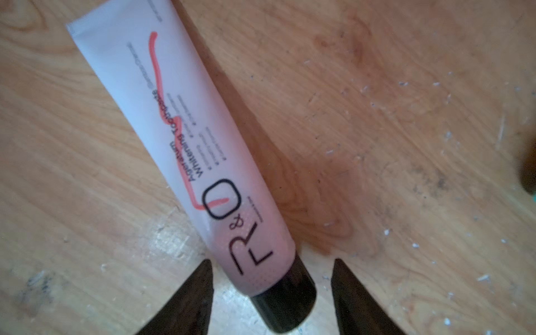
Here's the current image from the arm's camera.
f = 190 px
(1) From the fingertips, how far forward (along the gripper axis) is the white-to-pink toothpaste tube @ (179,121)?
Solution: 1.6 centimeters or so.
(2) Say the move that gets the fingers lined up with the white-to-pink toothpaste tube @ (179,121).
Solution: Jog 3.8 centimeters to the left and 6.7 centimeters up.
